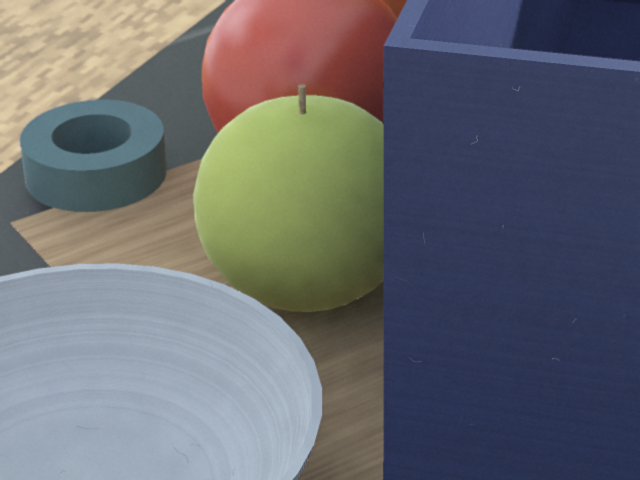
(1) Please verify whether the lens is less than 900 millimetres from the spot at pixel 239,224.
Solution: yes
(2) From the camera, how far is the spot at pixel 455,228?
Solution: 409 millimetres
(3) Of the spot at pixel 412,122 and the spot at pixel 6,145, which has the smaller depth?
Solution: the spot at pixel 412,122
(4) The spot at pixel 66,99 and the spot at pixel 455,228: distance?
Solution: 2374 millimetres
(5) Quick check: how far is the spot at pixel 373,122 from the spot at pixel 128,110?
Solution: 145 millimetres
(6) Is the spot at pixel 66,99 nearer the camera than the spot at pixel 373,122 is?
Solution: no
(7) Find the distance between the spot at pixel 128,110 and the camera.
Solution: 677 millimetres
